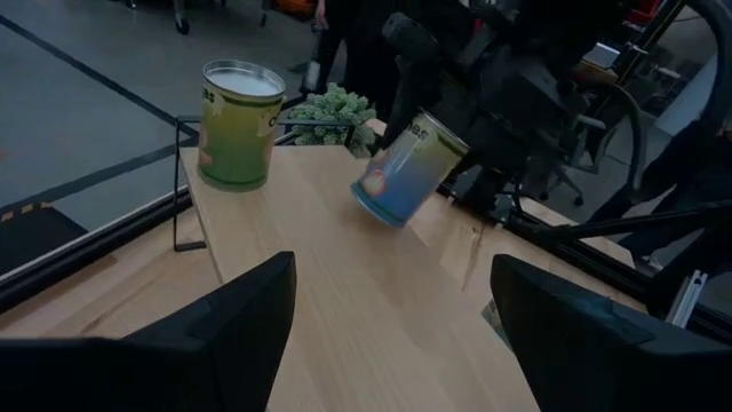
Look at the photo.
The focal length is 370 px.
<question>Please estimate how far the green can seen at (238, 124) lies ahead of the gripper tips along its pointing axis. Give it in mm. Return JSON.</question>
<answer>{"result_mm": 220}</answer>
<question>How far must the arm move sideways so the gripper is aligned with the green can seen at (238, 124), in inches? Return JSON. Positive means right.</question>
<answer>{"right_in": -4.7}</answer>
